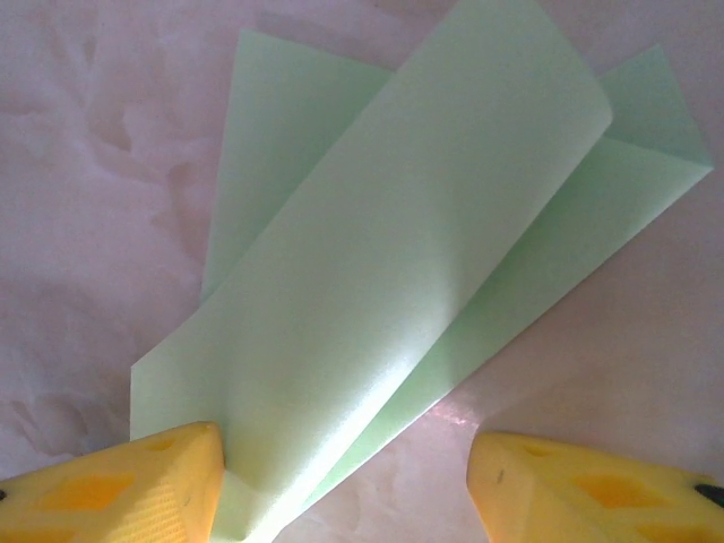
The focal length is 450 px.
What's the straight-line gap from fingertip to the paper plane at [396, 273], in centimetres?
4.0
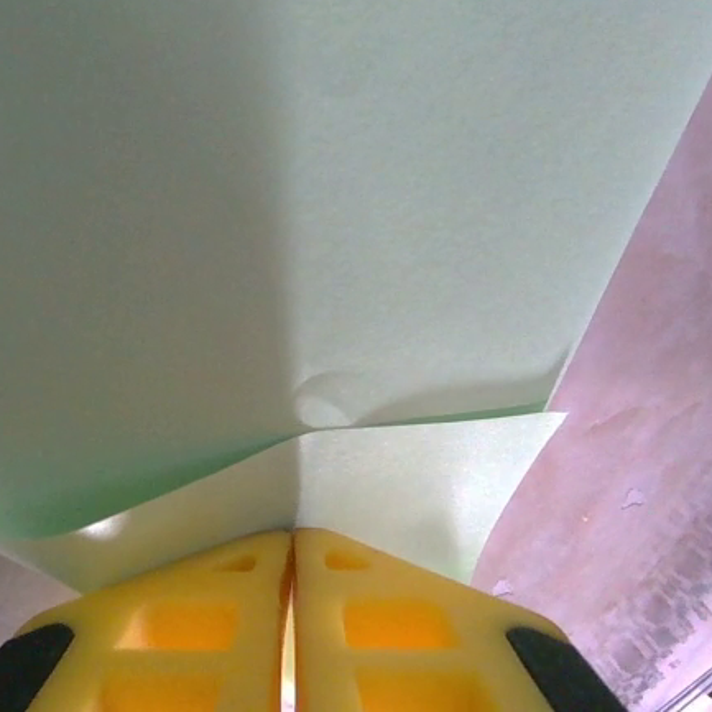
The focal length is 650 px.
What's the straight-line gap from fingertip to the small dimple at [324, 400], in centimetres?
2.8
